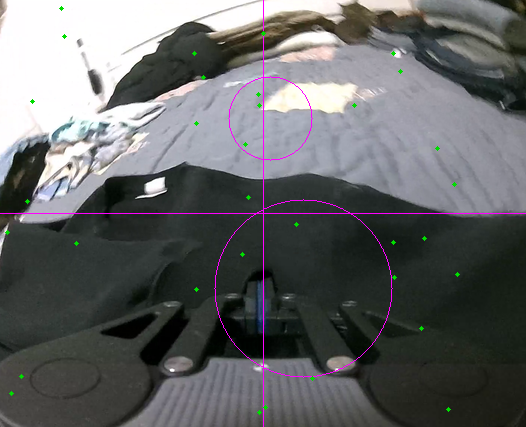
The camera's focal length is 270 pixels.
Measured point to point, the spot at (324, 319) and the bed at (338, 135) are 356 mm apart.
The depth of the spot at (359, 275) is 175 mm.
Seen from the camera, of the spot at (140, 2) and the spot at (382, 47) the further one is the spot at (140, 2).
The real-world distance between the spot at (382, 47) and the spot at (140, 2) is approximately 1370 mm.
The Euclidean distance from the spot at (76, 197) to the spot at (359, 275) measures 588 mm.
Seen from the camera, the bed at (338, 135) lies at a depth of 391 mm.
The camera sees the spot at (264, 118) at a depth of 518 mm.
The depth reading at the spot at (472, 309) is 123 mm.
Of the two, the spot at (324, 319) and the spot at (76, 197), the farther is the spot at (76, 197).
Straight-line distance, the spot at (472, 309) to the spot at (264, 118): 479 mm.
